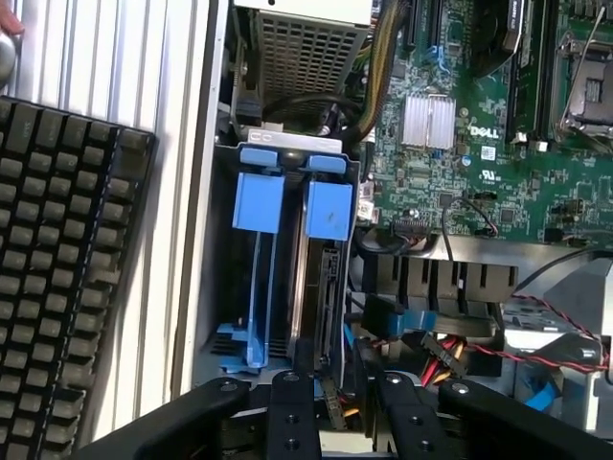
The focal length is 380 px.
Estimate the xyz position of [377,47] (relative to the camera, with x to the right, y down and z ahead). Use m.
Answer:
(0.046, -0.120, 0.241)

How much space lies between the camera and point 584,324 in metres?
0.267

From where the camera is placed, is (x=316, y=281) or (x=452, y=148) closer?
(x=316, y=281)

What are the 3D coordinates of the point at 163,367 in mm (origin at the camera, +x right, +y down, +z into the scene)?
(-124, 116, 325)

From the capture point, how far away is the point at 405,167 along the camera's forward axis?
326 millimetres

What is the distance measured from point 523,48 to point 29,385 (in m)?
0.489

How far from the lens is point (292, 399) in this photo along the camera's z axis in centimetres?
9.6

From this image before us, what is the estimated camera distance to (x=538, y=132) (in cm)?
32.6

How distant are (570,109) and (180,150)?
0.352 m

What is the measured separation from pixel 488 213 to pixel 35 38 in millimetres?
421

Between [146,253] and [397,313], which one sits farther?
[146,253]

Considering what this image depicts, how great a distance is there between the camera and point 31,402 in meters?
0.285

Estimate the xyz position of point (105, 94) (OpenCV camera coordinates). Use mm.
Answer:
(-174, -122, 325)

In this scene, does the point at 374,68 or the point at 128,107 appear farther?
the point at 128,107

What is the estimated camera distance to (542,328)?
0.864 ft

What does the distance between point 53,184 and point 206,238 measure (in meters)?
0.198

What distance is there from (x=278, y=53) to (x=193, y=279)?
129 mm

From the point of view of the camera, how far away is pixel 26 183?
0.936 ft

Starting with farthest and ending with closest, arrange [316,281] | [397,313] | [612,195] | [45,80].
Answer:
[612,195] > [45,80] > [397,313] > [316,281]

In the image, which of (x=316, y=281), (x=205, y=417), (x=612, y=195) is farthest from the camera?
(x=612, y=195)

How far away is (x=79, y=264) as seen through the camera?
0.289 meters

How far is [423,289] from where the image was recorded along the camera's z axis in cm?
24.9

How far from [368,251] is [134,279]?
0.657 ft
